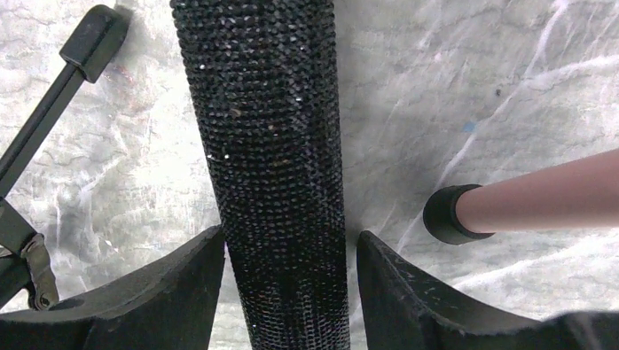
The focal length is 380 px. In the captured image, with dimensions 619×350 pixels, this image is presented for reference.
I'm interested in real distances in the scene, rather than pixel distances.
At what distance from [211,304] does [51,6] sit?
0.358ft

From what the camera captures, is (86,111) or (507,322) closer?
(507,322)

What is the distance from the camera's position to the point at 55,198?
154mm

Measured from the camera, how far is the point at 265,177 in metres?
0.105

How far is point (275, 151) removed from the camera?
0.102 m

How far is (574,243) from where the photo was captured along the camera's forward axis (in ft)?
0.477

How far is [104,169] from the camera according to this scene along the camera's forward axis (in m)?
0.147

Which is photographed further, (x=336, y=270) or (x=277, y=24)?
(x=336, y=270)

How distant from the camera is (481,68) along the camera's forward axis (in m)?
0.121

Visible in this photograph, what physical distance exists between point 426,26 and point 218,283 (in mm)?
109

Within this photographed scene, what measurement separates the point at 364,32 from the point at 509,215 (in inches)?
2.67

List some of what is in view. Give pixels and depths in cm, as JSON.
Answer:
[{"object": "silver-headed microphone", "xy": [285, 152], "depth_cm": 10.3}, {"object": "small black tripod", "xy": [11, 179], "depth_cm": 10.6}]

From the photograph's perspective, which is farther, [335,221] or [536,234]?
[536,234]

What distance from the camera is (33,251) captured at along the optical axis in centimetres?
14.2

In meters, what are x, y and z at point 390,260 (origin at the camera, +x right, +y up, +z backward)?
(0.023, -0.024, -0.106)

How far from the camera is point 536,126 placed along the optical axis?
0.127 meters

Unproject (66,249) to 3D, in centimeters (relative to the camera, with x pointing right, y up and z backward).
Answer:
(-10.7, -3.3, -16.6)

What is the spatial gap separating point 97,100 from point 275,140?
7.6 cm
